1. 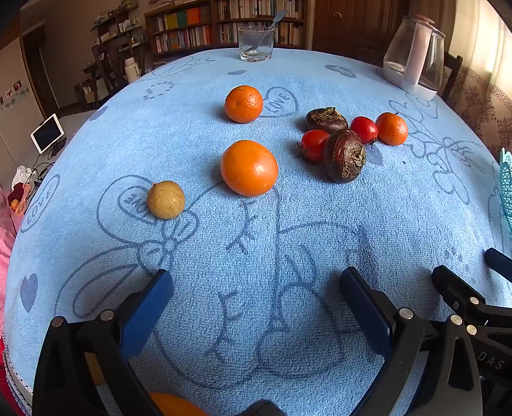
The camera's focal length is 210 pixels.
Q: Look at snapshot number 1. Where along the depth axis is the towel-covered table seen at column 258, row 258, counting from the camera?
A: 117 mm.
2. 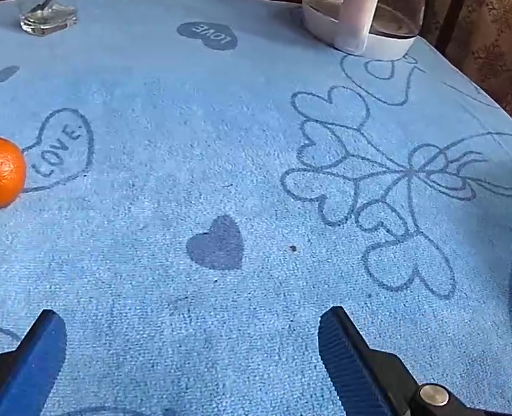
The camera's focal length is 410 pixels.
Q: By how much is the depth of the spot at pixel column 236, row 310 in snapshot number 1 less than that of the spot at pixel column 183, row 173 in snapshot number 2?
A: 145 mm.
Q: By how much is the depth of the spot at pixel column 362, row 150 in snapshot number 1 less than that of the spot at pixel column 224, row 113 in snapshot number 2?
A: 157 mm.
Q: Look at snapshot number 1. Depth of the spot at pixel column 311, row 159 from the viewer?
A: 162 mm.
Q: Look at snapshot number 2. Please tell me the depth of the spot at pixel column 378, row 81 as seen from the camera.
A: 384 mm.
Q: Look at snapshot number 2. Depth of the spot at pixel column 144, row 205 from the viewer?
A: 220 mm.
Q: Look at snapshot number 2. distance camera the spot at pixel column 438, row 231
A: 248 mm.
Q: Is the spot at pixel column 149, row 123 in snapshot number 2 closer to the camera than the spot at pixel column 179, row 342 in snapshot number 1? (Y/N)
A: N.
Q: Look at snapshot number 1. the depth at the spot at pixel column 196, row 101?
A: 231 mm.
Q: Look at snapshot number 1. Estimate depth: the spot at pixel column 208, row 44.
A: 1518 mm.
